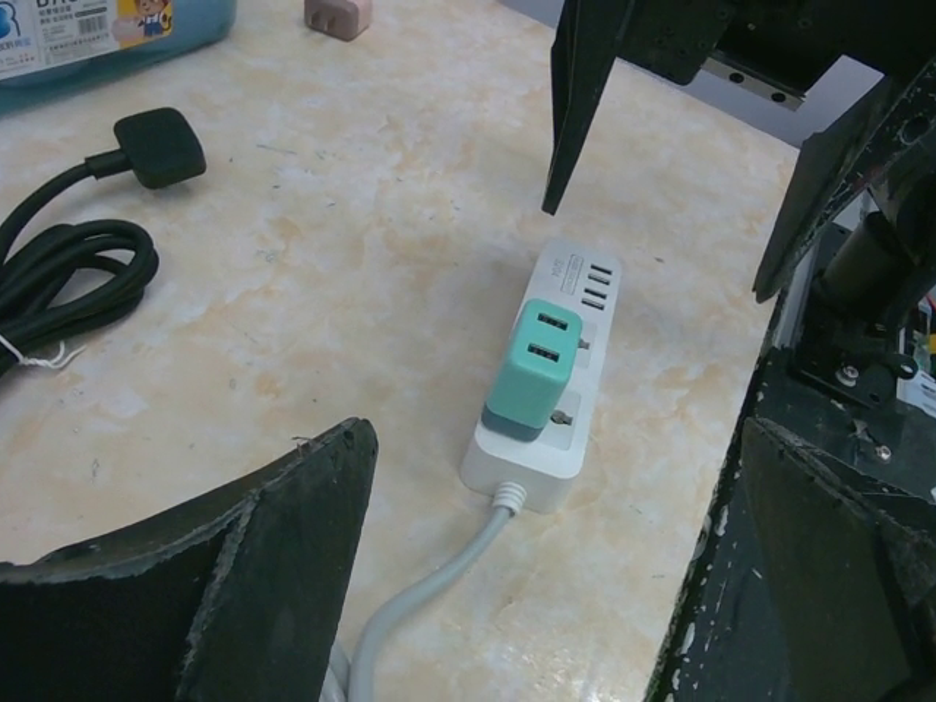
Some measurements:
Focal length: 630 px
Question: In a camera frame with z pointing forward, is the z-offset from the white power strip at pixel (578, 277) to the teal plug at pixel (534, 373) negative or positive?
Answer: Negative

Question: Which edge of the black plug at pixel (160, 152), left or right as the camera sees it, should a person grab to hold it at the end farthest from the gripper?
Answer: Left

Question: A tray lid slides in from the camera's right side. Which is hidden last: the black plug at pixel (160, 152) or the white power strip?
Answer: The black plug

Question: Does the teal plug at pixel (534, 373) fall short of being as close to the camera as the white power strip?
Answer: No

